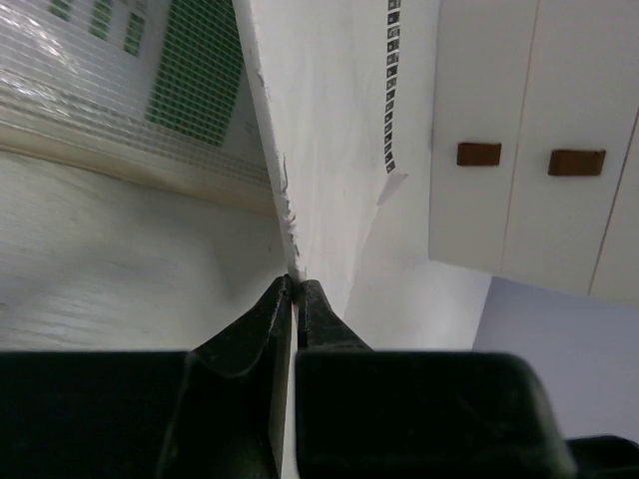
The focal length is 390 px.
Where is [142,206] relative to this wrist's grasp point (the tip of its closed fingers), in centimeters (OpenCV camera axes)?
(-6.1, -3.1, 0.3)

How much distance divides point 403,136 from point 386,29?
0.282 feet

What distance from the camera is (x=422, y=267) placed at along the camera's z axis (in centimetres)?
43.3

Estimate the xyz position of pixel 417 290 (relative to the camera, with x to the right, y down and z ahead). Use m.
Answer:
(0.117, 0.052, 0.433)

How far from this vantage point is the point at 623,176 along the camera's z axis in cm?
30.0

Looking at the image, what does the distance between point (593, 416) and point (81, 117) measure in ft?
2.911

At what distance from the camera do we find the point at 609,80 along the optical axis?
0.924ft

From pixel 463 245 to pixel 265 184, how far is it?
279mm

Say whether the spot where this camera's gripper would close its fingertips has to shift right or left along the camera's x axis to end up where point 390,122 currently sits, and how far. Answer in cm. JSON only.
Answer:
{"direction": "right", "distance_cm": 6.7}

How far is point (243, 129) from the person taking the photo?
0.179 m

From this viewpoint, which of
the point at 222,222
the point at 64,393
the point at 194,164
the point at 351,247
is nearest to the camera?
the point at 64,393

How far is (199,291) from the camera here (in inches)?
7.31

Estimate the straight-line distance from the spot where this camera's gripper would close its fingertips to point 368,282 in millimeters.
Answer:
190

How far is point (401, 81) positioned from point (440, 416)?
0.314 metres

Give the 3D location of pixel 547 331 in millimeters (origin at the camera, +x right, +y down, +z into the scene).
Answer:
(465, 174, 765)

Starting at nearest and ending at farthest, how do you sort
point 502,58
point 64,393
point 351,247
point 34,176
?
point 64,393 < point 34,176 < point 351,247 < point 502,58

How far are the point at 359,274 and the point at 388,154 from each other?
99mm

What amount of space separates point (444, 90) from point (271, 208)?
0.772 ft

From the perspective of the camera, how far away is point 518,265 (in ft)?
1.254

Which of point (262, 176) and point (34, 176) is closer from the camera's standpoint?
point (34, 176)

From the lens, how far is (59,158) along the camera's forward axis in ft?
0.403

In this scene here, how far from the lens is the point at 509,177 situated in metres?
0.351

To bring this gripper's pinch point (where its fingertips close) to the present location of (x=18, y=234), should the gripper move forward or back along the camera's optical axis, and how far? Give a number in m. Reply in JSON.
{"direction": "back", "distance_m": 0.027}

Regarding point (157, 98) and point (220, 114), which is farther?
point (220, 114)

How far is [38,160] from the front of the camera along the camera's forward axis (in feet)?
0.396

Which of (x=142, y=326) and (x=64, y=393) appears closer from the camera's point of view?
(x=64, y=393)

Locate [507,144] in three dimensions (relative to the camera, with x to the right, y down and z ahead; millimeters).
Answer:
(171, -87, 340)
